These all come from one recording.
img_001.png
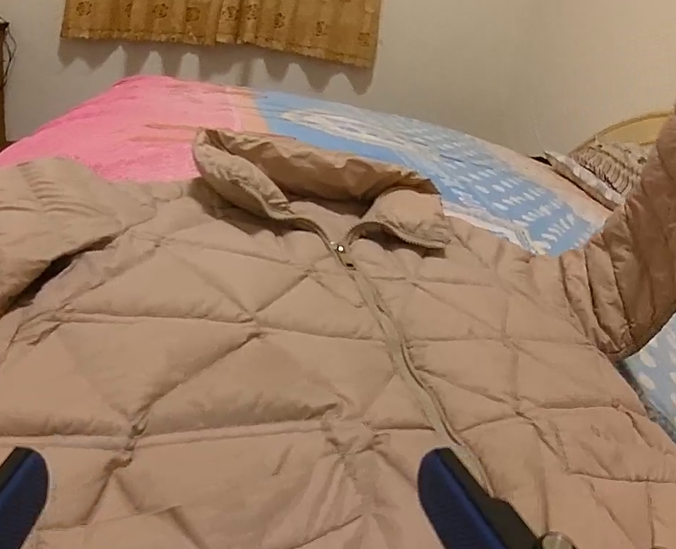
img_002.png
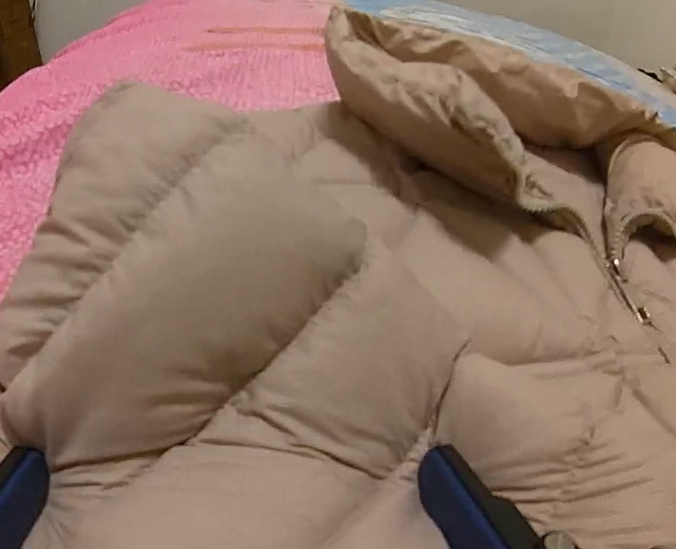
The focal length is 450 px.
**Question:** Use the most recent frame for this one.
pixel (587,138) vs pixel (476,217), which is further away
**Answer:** pixel (587,138)

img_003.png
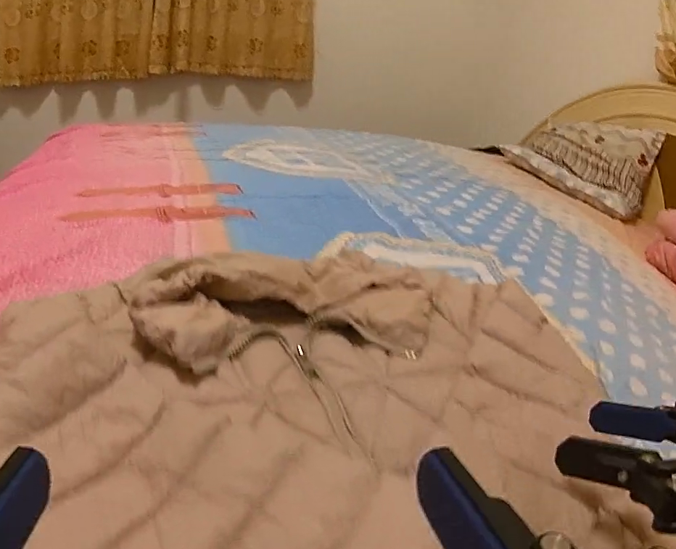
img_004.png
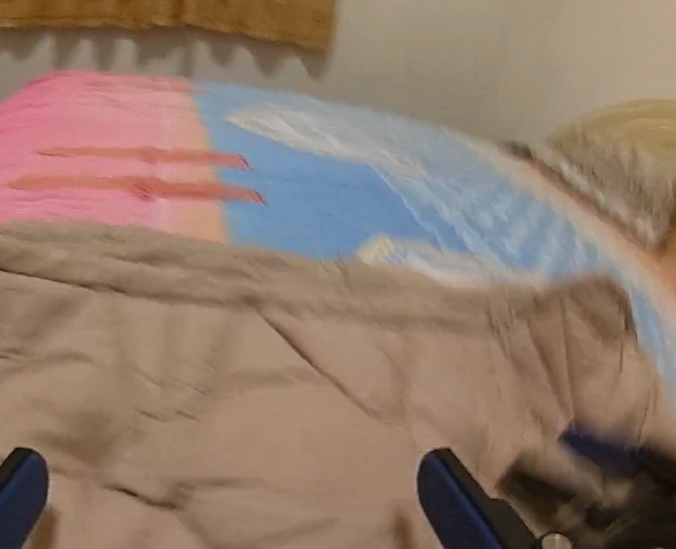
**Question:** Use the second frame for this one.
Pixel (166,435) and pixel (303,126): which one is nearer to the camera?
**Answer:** pixel (166,435)

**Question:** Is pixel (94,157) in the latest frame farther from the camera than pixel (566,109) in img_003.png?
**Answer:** no

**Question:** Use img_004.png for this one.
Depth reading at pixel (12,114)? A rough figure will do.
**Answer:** about 548 millimetres

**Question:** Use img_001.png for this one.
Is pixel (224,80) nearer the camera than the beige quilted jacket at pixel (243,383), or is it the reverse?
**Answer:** the beige quilted jacket at pixel (243,383)

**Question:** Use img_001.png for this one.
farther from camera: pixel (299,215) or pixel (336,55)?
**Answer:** pixel (336,55)

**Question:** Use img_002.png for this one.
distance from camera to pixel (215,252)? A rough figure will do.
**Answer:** about 95 millimetres

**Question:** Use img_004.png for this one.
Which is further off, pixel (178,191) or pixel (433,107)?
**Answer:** pixel (433,107)

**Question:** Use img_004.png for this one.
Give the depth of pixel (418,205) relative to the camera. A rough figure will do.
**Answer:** about 608 millimetres

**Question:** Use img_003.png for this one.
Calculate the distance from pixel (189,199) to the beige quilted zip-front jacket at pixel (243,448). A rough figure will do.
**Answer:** about 486 millimetres

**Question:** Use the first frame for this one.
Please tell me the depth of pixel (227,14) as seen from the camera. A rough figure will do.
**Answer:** about 1720 millimetres

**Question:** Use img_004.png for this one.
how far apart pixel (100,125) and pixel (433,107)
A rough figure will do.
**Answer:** about 1917 millimetres

